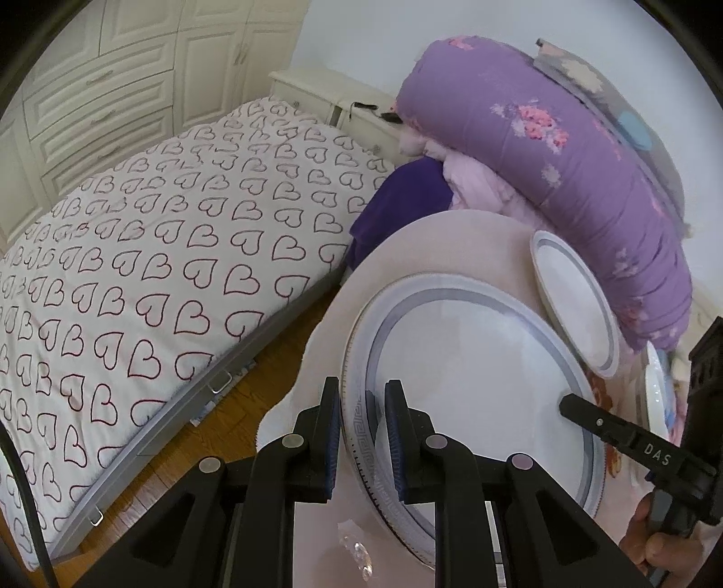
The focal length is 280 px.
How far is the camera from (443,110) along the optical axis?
1.443ft

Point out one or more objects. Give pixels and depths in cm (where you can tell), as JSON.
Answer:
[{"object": "grey band", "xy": [475, 384]}, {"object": "round table", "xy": [429, 244], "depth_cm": 24.0}, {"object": "heart-patterned bed", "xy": [157, 272], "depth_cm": 52.7}]

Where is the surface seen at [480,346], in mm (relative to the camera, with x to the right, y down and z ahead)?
(75, 16, 176)

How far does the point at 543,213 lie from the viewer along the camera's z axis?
512 millimetres

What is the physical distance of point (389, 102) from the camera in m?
1.00

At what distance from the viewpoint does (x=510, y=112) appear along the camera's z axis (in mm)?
371

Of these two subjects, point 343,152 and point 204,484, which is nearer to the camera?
point 204,484

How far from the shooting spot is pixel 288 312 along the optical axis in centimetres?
69.1

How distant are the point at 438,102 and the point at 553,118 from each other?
0.23 m

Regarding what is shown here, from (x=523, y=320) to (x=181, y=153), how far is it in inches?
40.90

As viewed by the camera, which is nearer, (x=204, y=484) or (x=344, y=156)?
(x=204, y=484)

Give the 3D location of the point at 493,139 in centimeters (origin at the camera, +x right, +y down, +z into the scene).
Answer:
(24.2, -34.1, 42.5)

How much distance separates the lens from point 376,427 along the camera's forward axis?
11.8cm

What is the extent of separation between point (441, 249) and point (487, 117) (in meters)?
0.39

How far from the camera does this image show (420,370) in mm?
154

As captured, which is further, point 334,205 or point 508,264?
point 334,205

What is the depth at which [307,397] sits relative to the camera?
0.501 ft

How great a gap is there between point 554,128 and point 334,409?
0.58m
